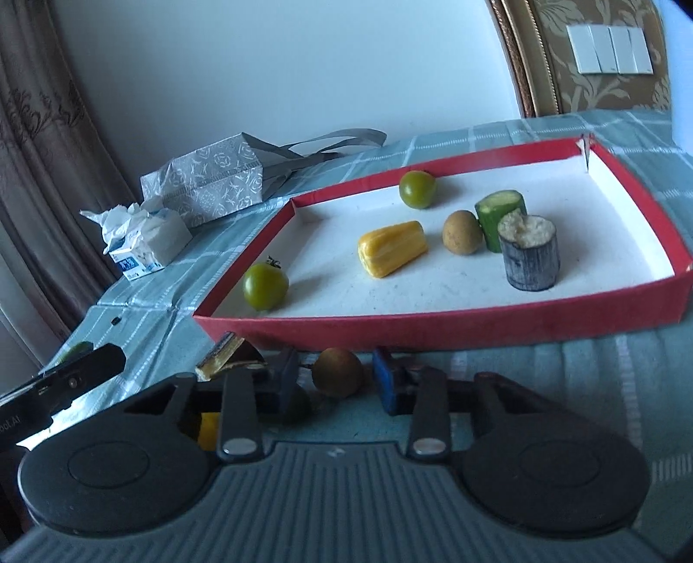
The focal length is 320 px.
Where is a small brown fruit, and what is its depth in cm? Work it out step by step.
Pixel: (337, 373)
Endpoints: (316, 389), (358, 358)
Size in pixels = √((358 - 316)² + (389 - 358)²) = 52 px
Actual size ≈ 2.6 cm
Depth = focal length × actual size / size in pixels = 320 × 2.6 / 52 = 16.0 cm
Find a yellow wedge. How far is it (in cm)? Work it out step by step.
Pixel: (392, 247)
Endpoints: (383, 227), (402, 266)
Size in pixels = √((402 - 383)² + (266 - 227)²) = 43 px
Actual size ≈ 3.0 cm
Depth = focal length × actual size / size in pixels = 320 × 3.0 / 43 = 22.3 cm
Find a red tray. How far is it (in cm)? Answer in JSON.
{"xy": [433, 329], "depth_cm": 14.1}
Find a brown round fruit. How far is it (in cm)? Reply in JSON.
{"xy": [462, 231], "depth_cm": 19.3}
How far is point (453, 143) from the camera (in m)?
0.394
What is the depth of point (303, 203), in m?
0.347
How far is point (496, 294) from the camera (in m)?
0.169
